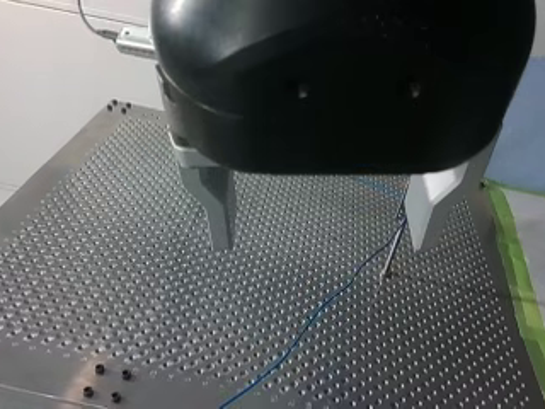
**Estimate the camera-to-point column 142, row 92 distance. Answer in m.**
About 1.637 meters

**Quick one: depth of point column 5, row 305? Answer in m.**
About 0.634 meters

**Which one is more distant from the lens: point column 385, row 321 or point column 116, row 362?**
Point column 385, row 321

